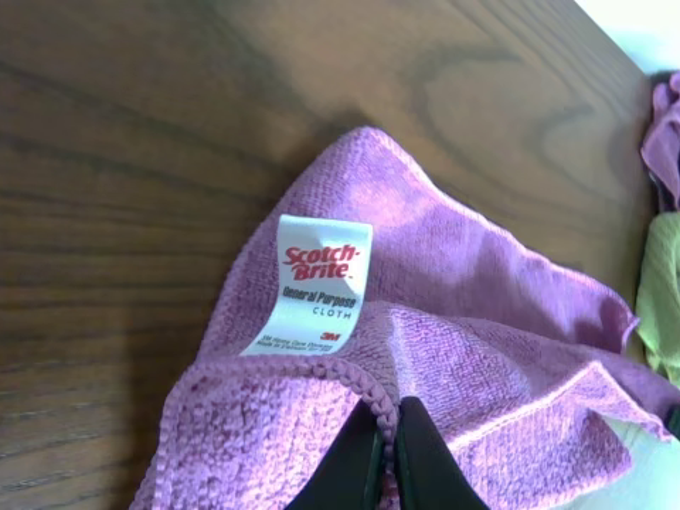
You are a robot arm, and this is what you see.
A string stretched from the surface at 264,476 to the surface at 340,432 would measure 64mm.
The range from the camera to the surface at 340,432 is 75mm.
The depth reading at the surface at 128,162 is 119mm.
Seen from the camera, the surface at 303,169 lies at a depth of 153mm.
